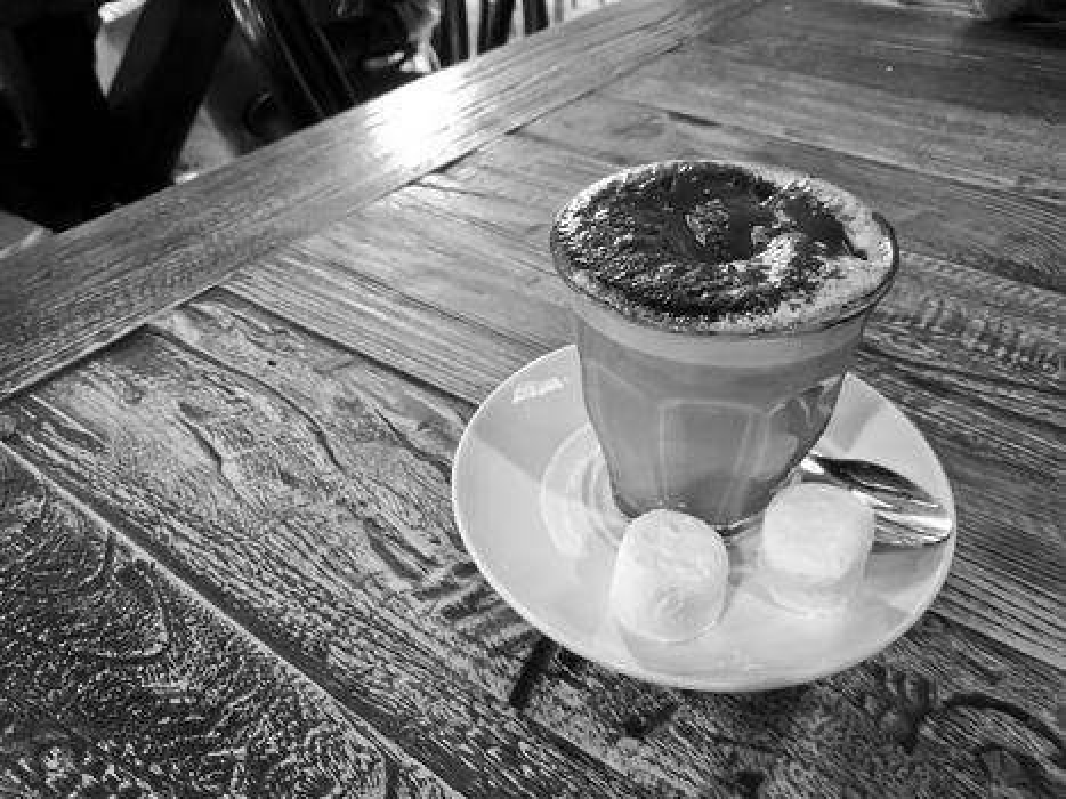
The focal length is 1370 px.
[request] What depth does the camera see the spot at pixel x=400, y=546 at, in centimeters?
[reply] 40.1 cm
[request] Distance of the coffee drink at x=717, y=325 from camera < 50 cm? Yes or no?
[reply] yes
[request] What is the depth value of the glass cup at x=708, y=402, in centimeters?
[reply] 37.8 cm
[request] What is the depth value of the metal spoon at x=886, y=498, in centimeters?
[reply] 38.3 cm
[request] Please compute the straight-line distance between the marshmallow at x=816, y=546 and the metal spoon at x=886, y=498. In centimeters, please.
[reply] 4.1 cm
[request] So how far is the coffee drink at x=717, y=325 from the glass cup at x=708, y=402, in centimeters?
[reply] 3.7 cm
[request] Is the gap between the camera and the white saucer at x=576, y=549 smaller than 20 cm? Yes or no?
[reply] no
